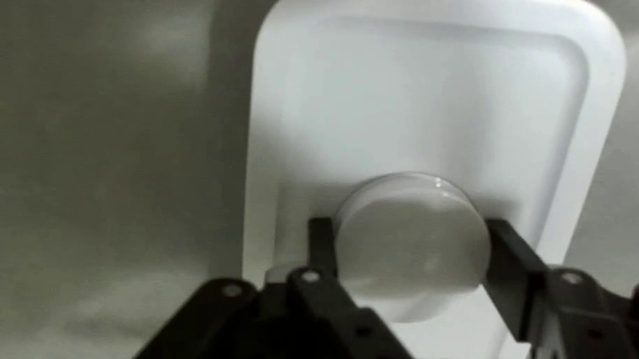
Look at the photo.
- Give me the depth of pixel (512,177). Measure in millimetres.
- 174 mm
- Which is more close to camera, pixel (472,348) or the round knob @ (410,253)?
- the round knob @ (410,253)
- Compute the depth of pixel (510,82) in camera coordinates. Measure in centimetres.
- 16.2 cm
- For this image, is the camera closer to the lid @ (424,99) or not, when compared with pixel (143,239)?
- yes
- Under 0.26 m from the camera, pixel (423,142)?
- yes
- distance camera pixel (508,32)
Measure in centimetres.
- 15.5 cm
